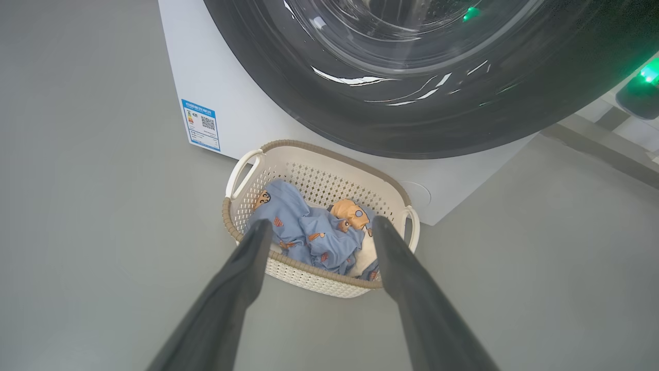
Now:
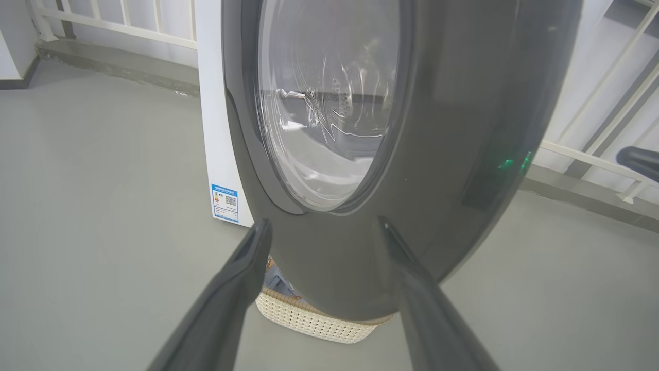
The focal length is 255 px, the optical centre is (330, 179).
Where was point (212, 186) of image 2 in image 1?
[183, 103]
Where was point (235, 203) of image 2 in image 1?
[213, 126]
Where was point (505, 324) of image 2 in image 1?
[515, 283]
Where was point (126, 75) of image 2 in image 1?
out of view
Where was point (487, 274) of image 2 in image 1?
[502, 227]
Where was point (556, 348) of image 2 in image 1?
[563, 311]
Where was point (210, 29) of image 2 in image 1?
out of view
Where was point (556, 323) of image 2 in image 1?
[566, 285]
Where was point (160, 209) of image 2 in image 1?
[125, 130]
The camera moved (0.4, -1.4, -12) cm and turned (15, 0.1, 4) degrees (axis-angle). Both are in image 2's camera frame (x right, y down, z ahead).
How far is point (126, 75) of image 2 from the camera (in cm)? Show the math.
Match in image 1: out of view, so can't triangulate
Estimated depth ≈ 118.2 cm
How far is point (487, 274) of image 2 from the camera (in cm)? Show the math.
Match in image 1: (502, 227)
Lens distortion: small
With the camera's turn undone = (502, 227) rotated by (-15, -0.1, -4) degrees = (521, 288)
Parallax in x = 521 − 487 = 34 px
Pixels from centre = 521 − 330 = 191 px
Depth = (focal length × move right − pixels from centre × move ahead) ÷ parallax = (255 × 0.4 − 191 × (-12)) ÷ 34 = (102 − (-2292)) ÷ 34 = 2394 ÷ 34 = 70.4 cm
